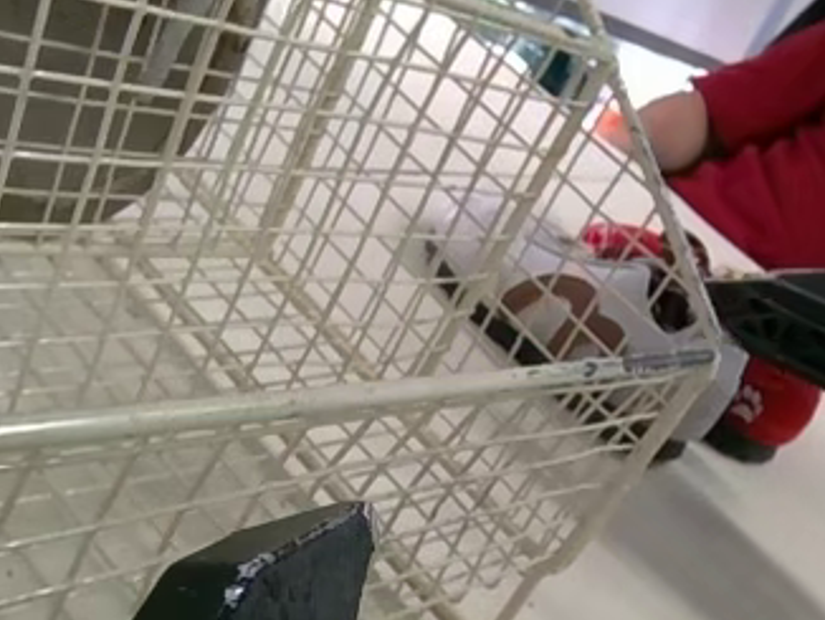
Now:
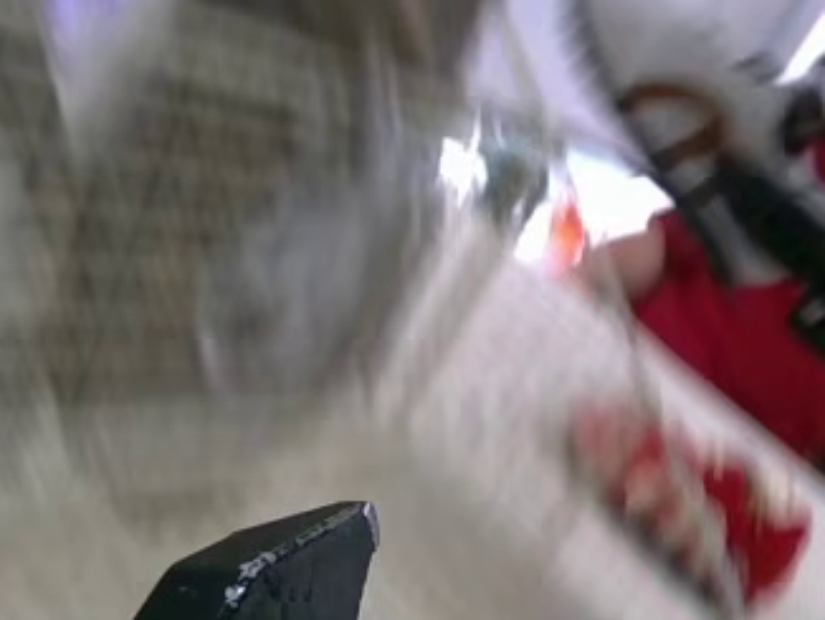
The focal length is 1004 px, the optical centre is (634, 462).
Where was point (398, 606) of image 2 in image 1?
[320, 370]
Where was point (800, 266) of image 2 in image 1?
moved
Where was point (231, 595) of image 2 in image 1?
on the gripper
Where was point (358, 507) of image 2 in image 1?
on the gripper
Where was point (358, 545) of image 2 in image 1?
on the gripper
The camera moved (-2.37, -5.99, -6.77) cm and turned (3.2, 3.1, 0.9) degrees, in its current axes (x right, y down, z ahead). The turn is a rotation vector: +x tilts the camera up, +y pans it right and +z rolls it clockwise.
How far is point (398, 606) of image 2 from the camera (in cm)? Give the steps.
Same point in image 1: (320, 370)
Lens distortion: small
Corrected for the turn = (320, 370) rotated by (-3.2, -3.1, -0.9) degrees = (259, 431)
Disparity in y = 431 - 606 = -175 px
Pixels from centre = 431 - 462 = -31 px
Depth = (focal length × move down - pixels from centre × move ahead) / disparity = (1004 × (-5.99) - (-31) × (-6.77)) / (-175) = (-6013.96 - 209.87) / (-175) = -6223.83 / (-175) = 35.6 cm
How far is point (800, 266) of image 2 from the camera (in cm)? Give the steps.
Same point in image 1: it moved, so can't triangulate
Depth ≈ 38.7 cm
